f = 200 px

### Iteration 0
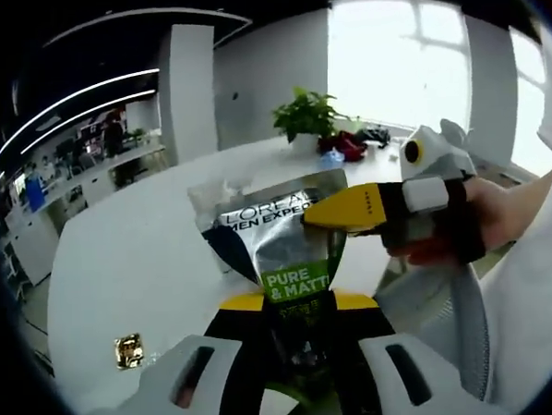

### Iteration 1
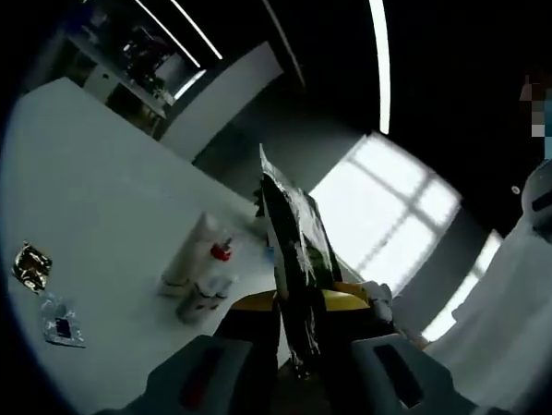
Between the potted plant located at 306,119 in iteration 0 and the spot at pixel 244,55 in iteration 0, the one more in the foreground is the potted plant located at 306,119 in iteration 0.
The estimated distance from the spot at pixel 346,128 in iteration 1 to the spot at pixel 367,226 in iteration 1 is 1.510 meters.
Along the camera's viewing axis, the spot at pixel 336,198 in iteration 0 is 0.107 meters out.
